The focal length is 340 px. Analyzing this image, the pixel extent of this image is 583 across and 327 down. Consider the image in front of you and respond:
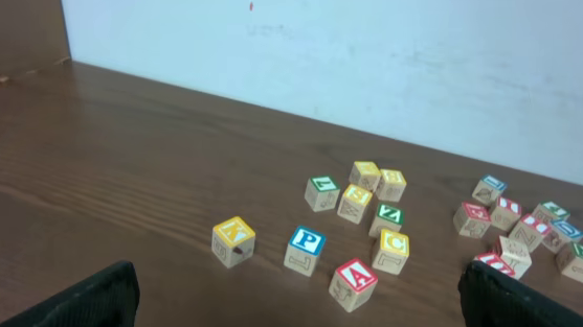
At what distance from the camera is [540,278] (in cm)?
38.1

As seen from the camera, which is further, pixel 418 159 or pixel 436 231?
pixel 418 159

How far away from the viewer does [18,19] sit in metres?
0.560

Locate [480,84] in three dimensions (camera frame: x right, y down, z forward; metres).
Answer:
(0.306, -0.129, 0.541)

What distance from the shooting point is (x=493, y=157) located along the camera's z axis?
60.0 cm

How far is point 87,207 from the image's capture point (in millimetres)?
357

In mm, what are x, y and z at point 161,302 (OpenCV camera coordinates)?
(-108, 116, 284)

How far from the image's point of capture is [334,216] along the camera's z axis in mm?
411

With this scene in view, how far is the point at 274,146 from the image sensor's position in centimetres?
52.1

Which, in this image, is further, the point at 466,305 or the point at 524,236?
the point at 524,236

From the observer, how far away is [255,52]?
1.936 feet

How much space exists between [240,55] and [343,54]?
0.594ft

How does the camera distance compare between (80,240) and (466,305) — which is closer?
(466,305)

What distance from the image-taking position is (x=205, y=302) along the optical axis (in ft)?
0.955

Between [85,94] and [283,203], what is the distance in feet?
1.298

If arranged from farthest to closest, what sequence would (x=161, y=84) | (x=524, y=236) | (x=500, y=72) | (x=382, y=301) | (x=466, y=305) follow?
1. (x=161, y=84)
2. (x=500, y=72)
3. (x=524, y=236)
4. (x=382, y=301)
5. (x=466, y=305)

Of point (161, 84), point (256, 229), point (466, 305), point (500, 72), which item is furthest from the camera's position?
point (161, 84)

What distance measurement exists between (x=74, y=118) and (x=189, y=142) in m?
0.172

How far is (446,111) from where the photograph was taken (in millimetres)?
575

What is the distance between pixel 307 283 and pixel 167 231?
0.493 feet

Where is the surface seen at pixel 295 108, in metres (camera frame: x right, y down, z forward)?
(0.008, -0.102, 0.628)

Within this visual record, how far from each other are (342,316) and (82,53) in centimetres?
67.9

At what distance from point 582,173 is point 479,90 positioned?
25.0 cm
